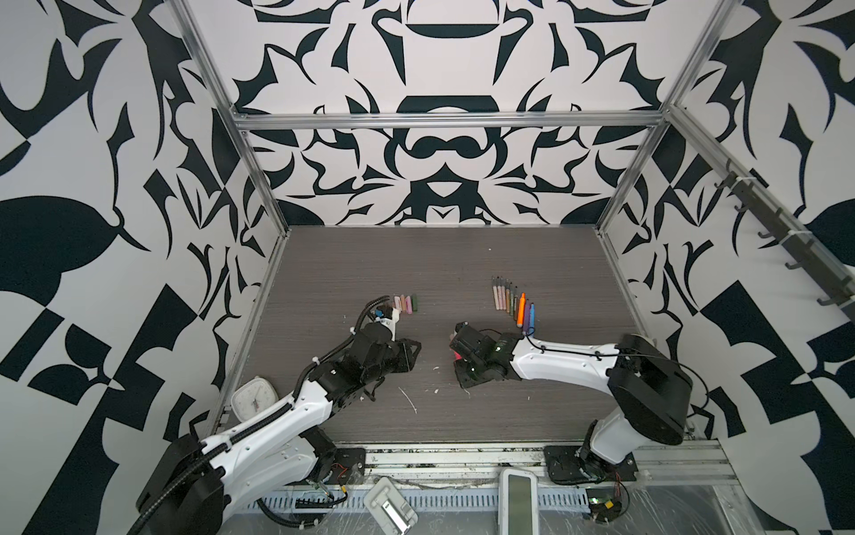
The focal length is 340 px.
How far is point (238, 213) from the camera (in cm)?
100.7
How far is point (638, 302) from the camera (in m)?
1.089
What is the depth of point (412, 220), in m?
1.248
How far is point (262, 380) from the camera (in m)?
0.833
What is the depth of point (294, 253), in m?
1.204
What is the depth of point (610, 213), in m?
1.200
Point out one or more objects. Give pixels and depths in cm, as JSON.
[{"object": "green pen beige body", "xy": [494, 281], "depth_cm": 107.9}, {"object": "white clamp device", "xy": [383, 495], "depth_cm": 69.9}, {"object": "green lit circuit board", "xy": [604, 505], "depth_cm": 71.1}, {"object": "white tablet device", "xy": [519, 488], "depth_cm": 68.8}]
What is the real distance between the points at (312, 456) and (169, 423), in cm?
36.1
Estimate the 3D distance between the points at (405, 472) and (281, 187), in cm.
93.8
